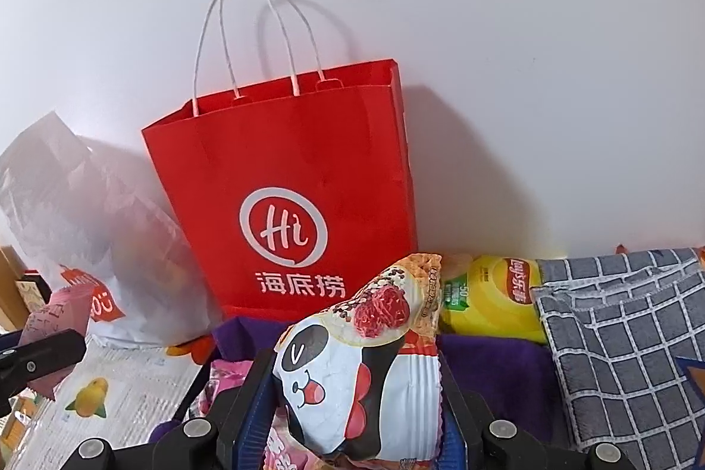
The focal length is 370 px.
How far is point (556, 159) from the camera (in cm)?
34.0
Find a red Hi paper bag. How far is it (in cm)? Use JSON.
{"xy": [288, 181], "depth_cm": 28.6}
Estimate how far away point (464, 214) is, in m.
0.40
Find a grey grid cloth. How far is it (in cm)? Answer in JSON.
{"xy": [618, 317], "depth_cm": 30.5}
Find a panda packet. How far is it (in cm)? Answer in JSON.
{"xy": [357, 369], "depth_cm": 8.9}
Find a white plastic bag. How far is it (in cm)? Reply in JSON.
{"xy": [76, 218], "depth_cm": 29.8}
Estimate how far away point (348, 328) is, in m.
0.10
